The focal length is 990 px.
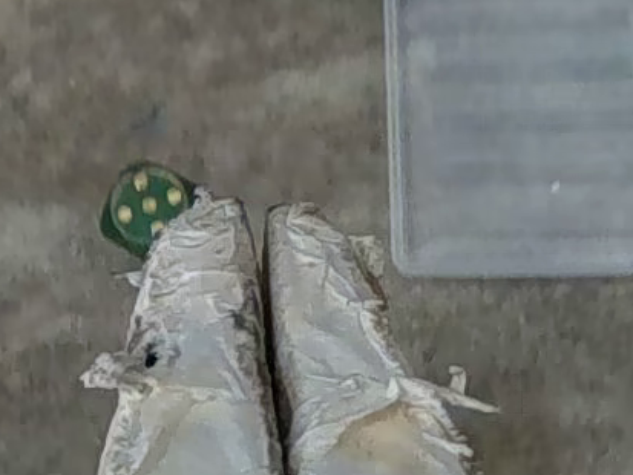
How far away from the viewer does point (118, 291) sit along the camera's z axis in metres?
0.61

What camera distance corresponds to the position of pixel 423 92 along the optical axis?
645 mm

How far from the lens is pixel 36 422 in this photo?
0.59 meters

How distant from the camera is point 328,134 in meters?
0.64

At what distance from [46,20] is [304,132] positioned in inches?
7.30

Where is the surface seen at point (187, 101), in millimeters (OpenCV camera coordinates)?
(-85, -86, 638)

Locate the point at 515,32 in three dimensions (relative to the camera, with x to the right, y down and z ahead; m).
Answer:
(0.121, -0.127, 0.656)

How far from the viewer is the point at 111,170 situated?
626 millimetres

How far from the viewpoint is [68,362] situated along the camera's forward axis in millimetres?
599

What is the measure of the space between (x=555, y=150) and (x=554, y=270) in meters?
0.07

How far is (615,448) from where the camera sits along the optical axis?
0.61m

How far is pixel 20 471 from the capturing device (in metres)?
0.58

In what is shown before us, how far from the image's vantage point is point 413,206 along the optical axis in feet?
2.07

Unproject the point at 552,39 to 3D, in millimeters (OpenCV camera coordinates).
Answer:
(143, -122, 656)

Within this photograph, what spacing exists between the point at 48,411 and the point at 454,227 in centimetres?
27.5
